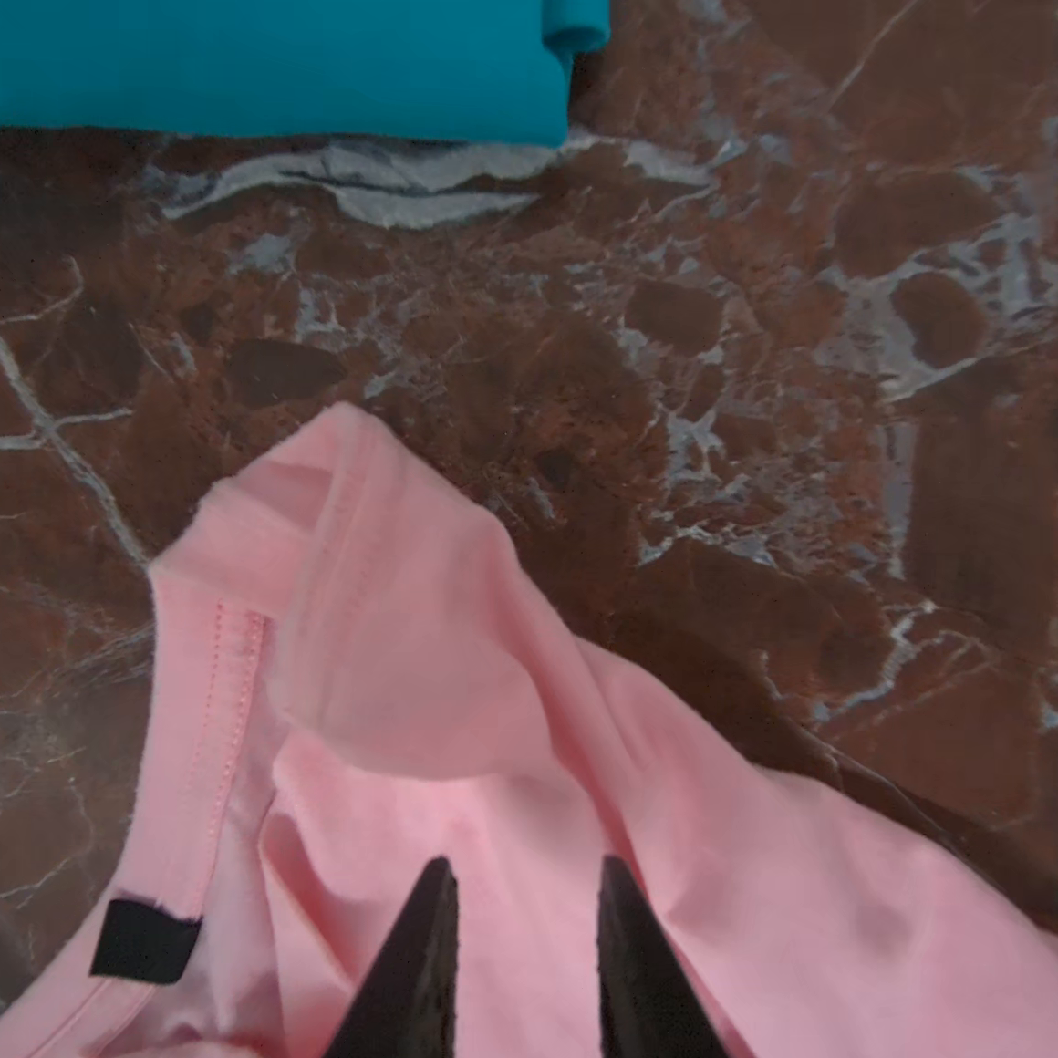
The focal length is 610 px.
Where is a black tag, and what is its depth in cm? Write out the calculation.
Pixel: (147, 940)
Edge pixels: (100, 934), (188, 959)
Span in pixels = √((188 − 100)² + (959 − 934)²) = 91 px
Physical span ≈ 2.1 cm
Distance = focal length × physical span ÷ span in pixels = 610 × 2.1 ÷ 91 = 14.1 cm
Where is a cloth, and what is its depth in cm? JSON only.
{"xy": [390, 716], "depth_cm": 10.9}
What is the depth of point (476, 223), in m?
0.14
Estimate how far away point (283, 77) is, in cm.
11.5
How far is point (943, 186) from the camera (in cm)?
12.8
